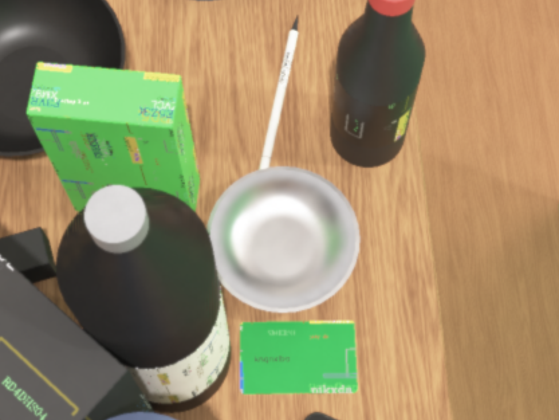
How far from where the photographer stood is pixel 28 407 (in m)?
0.609

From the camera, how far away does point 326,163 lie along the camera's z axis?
0.885 m

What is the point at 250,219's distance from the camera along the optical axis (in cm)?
86.4

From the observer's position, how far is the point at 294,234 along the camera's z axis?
86.1 centimetres

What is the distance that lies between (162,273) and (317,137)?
34.1 centimetres

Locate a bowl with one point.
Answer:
[283, 239]

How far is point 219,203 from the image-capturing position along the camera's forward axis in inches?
33.30

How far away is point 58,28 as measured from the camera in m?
0.916

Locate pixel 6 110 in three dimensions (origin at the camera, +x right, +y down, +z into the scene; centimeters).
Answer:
(-22.3, -8.1, 89.7)

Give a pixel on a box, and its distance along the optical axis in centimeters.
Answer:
[114, 130], 71.0 centimeters

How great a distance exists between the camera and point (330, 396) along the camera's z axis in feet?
2.700

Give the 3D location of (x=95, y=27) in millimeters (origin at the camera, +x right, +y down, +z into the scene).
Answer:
(-150, -149, 899)

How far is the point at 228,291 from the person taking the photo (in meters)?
0.850
